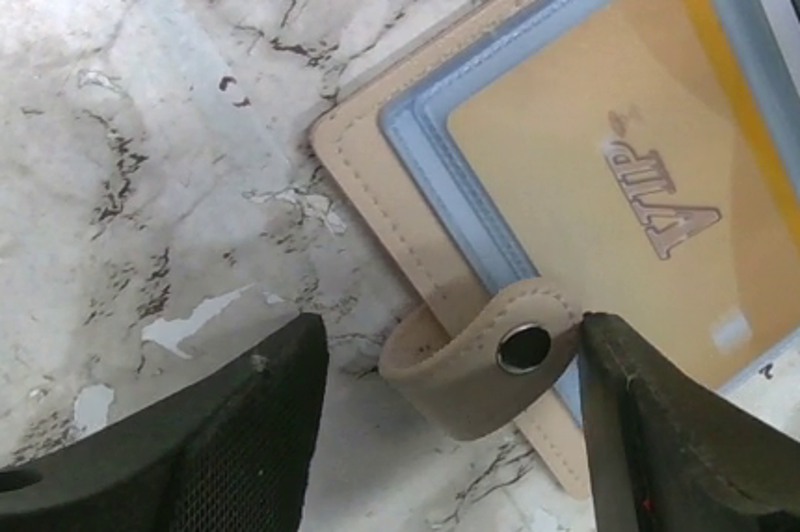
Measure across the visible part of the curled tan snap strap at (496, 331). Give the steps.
Real size ≈ 3.3 cm
Edge pixels: (419, 409), (547, 282)
Size in pixels = √((547 − 419)² + (409 − 282)²) = 180 px
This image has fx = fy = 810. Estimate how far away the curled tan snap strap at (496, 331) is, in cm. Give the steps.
Distance = focal length × real size ÷ size in pixels = 810 × 3.3 ÷ 180 = 14.8 cm
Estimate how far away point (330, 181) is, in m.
0.146
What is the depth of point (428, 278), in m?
0.155
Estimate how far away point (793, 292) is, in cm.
17.5
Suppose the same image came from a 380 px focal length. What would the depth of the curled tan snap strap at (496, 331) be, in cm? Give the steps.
Distance = focal length × real size ÷ size in pixels = 380 × 3.3 ÷ 180 = 7.0 cm
